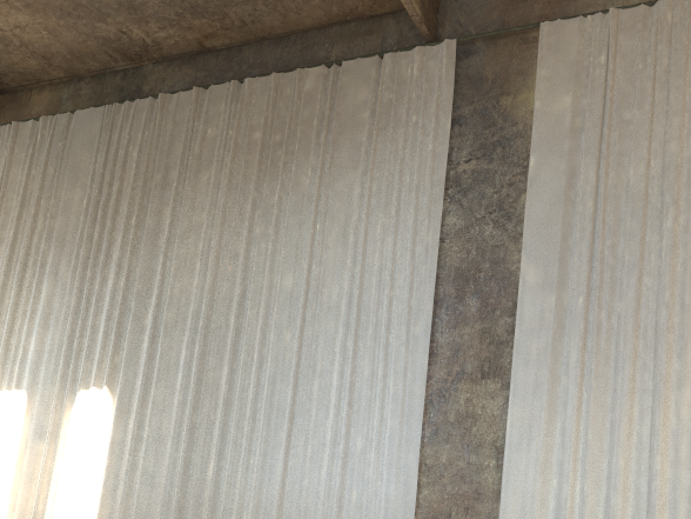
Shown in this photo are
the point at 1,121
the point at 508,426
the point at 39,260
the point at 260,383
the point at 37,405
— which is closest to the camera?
the point at 508,426

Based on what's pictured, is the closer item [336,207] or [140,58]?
[336,207]

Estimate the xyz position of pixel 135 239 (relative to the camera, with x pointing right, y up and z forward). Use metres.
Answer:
(-2.80, 0.27, 13.80)

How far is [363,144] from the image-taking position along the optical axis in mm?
12848

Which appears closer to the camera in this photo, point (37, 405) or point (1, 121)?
point (37, 405)

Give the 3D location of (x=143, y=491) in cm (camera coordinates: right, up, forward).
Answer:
(-243, -278, 1213)

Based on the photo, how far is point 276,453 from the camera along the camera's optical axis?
1166cm

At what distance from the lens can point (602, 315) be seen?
10764mm

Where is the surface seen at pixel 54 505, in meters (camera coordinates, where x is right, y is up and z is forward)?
(-3.70, -3.11, 12.66)

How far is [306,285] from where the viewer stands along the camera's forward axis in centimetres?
1232

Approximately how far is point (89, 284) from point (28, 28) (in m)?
3.74

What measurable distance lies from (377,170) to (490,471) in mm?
3920

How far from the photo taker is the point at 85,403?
42.9 feet

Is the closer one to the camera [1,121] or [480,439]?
[480,439]

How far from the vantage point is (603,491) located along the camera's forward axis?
33.1ft

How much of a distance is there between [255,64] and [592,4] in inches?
173

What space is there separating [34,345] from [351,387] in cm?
485

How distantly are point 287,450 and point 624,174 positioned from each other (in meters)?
4.64

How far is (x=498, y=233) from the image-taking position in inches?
465

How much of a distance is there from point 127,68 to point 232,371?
17.7ft

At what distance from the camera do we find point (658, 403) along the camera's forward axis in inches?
399

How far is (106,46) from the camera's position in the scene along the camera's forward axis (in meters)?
14.9

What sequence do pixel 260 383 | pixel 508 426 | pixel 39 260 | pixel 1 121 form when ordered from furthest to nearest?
1. pixel 1 121
2. pixel 39 260
3. pixel 260 383
4. pixel 508 426
